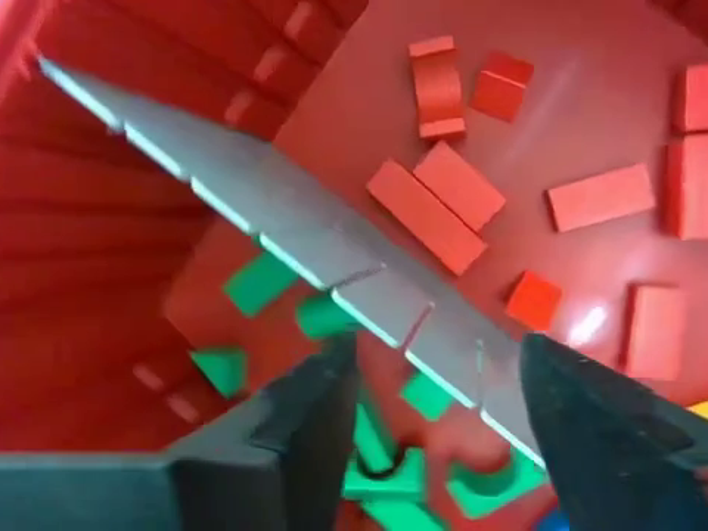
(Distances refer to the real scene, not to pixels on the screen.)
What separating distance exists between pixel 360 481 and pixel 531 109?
272mm

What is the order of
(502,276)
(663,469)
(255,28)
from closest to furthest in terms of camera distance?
(663,469) < (255,28) < (502,276)

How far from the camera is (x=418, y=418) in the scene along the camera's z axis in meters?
0.339

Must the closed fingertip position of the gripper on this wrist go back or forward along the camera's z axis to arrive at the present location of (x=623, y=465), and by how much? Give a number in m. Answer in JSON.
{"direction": "back", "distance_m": 0.048}

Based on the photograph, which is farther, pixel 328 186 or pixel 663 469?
pixel 328 186

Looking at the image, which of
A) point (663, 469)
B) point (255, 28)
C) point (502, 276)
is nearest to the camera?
point (663, 469)

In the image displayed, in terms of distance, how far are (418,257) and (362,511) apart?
0.626 ft

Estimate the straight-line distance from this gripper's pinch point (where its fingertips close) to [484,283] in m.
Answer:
0.220

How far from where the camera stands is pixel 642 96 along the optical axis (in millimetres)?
284

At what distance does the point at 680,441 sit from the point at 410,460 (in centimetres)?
29.3

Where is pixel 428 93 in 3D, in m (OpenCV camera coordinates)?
(0.045, -0.102, 0.283)

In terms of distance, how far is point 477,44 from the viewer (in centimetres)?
30.5

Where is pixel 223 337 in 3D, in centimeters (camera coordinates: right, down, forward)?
(-9.7, 5.4, 36.8)

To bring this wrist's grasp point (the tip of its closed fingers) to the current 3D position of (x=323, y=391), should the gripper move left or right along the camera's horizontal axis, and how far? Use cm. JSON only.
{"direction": "left", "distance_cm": 2.5}

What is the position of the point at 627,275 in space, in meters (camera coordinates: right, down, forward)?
(0.179, 0.006, 0.298)

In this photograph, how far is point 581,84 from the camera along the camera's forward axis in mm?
291

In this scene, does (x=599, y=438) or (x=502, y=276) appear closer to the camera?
(x=599, y=438)

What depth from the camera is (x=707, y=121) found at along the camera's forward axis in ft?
0.850

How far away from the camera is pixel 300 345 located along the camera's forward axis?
35.5cm

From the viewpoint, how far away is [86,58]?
0.621 feet

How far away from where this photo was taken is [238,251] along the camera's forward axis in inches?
14.15

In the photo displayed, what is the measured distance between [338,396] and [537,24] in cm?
30.8

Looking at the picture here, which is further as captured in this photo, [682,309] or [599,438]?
[682,309]

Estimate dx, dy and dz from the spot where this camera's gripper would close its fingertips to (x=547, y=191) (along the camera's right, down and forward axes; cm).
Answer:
(10.1, -6.7, 18.0)

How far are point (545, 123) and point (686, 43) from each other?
0.096 meters

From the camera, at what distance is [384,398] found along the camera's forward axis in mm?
344

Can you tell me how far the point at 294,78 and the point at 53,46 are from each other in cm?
15.4
